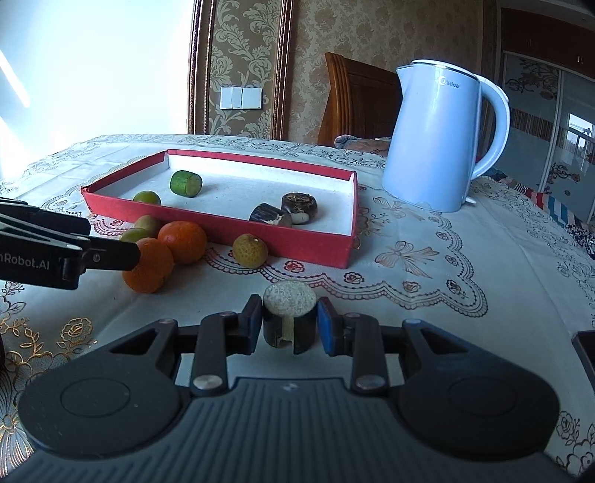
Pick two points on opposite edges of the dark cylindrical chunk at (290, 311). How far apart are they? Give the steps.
Real size ≈ 3.2 cm
Edges: (290, 280), (290, 342)
Apparent size = 342 - 280 = 62 px
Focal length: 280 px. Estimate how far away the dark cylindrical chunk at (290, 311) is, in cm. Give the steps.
Distance from the camera = focal length × real size / apparent size = 280 × 3.2 / 62 = 14.5 cm
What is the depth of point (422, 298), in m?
0.211
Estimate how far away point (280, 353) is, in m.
0.157
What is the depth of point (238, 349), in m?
0.093
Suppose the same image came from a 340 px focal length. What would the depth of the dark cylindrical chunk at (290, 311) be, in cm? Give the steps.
Distance from the camera = focal length × real size / apparent size = 340 × 3.2 / 62 = 17.5 cm
